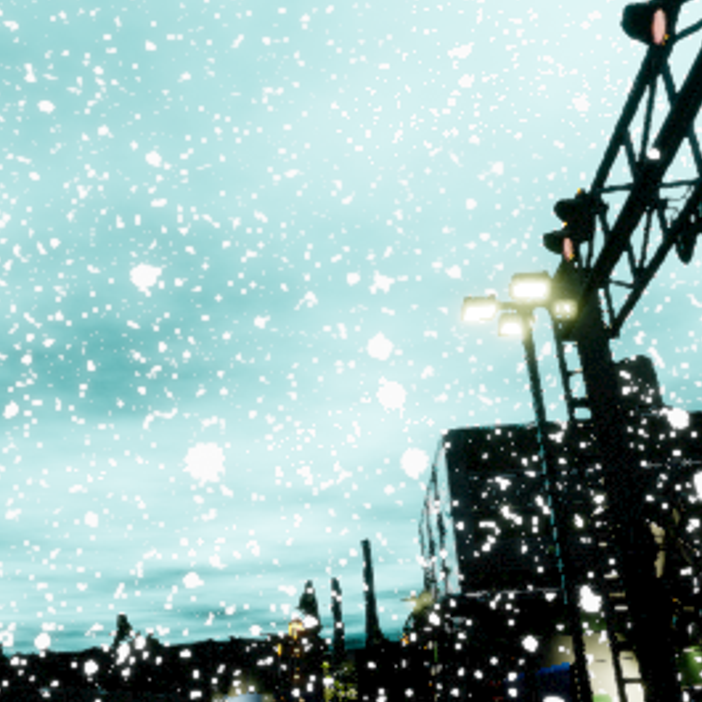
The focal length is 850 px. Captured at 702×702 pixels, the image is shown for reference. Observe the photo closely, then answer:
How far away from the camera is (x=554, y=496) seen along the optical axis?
15780mm

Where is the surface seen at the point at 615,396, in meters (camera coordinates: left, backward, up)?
(-4.29, -13.72, -0.74)

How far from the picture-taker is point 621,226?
10.6 meters

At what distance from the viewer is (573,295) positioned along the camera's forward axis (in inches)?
553

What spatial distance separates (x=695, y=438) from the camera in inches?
1653

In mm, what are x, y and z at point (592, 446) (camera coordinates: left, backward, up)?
(-11916, -41961, -4752)

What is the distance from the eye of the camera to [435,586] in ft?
180

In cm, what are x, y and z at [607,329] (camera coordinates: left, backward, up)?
(-421, -1390, 33)

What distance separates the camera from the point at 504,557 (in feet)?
131

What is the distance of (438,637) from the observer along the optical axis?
5015 centimetres

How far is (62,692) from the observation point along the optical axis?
23.5 metres

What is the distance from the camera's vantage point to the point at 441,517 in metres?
48.6
